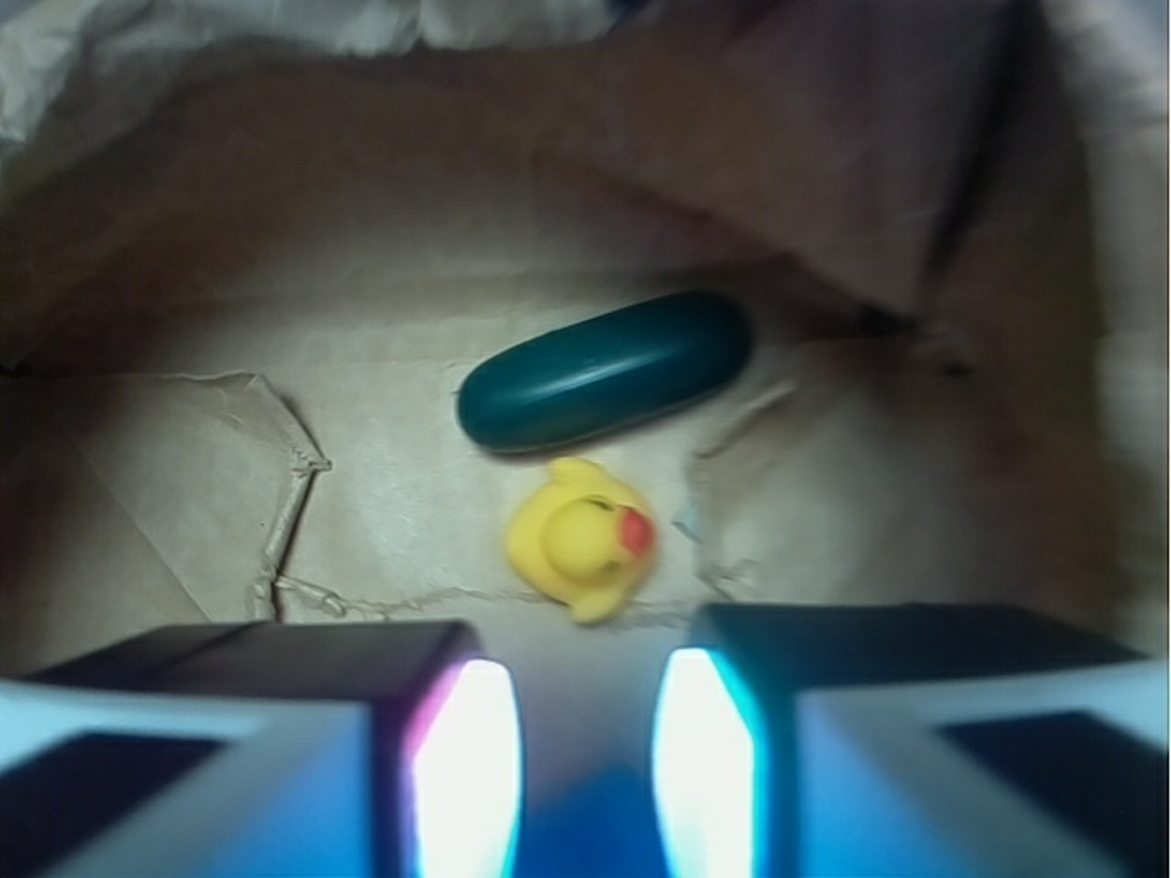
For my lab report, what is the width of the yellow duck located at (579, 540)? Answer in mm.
32 mm

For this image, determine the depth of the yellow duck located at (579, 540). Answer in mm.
136 mm

